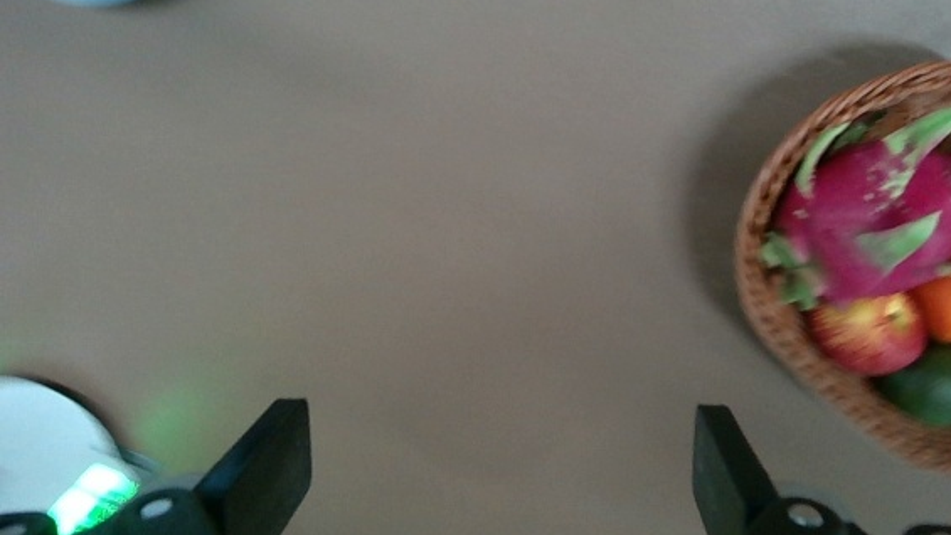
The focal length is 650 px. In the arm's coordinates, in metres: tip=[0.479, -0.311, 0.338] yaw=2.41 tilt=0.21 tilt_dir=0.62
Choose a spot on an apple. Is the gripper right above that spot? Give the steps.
Apple: pixel (867, 333)
Spot straight below the gripper: (551, 145)
Gap right in the picture: about 0.213 m
Gap up in the picture: about -0.112 m
Picture right, in the arm's axes = (cos(yaw), sin(yaw)) = (cos(2.41), sin(2.41)) = (-0.744, 0.668)
Picture up, in the arm's axes = (-sin(yaw), cos(yaw)) = (-0.668, -0.744)
Move = gap right * picture right + gap up * picture up = 0.213 * (-0.744, 0.668) + (-0.112) * (-0.668, -0.744) = (-0.084, 0.226) m
Goal = tip + move = (0.479, -0.311) + (-0.084, 0.226) = (0.395, -0.085) m
Distance to move = sqrt((-0.084)^2 + 0.226^2) = 0.241 m
Lined up (within 0.02 m)? 0.241 >= 0.02, so no
